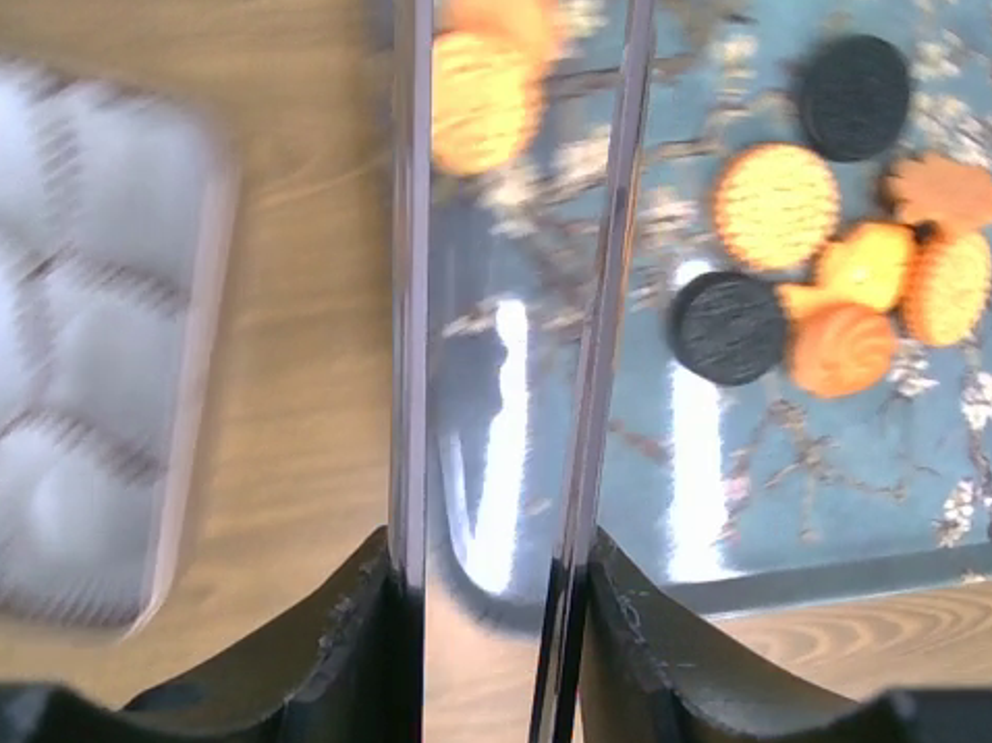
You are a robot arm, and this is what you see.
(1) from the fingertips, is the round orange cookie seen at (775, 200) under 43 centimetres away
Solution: Yes.
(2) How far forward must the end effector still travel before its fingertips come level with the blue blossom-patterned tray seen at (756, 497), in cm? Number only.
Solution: 12.5
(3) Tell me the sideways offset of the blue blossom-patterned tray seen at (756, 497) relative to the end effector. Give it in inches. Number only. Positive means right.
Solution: 4.5
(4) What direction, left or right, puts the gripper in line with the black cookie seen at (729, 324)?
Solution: right
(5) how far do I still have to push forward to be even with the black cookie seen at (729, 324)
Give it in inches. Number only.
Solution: 6.3
